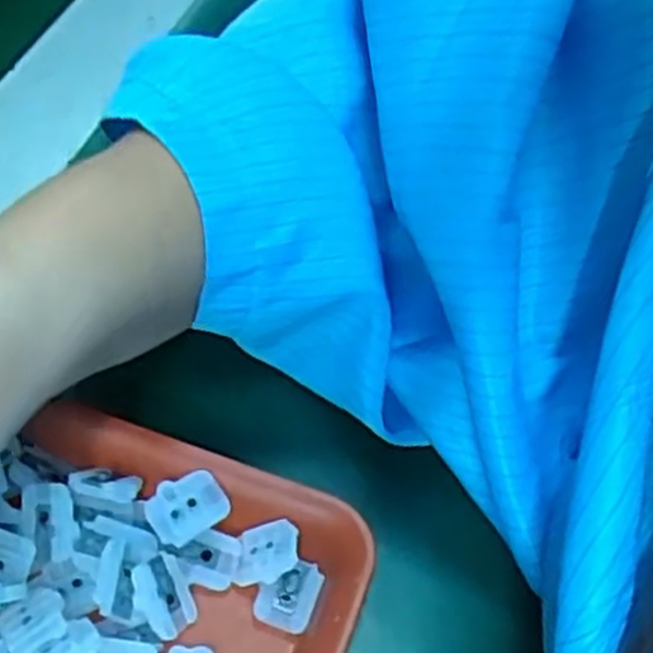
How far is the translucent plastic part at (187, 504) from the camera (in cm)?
25.1
